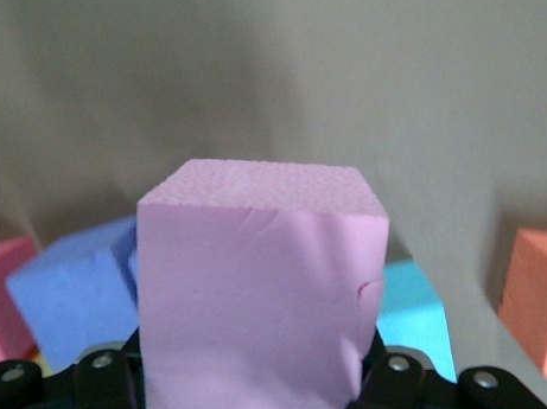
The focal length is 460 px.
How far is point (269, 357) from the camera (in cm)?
11.7
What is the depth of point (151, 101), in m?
0.279
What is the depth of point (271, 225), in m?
0.109
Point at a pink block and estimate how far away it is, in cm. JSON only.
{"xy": [262, 255], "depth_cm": 11.1}
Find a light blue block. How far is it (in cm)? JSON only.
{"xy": [72, 294], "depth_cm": 24.0}
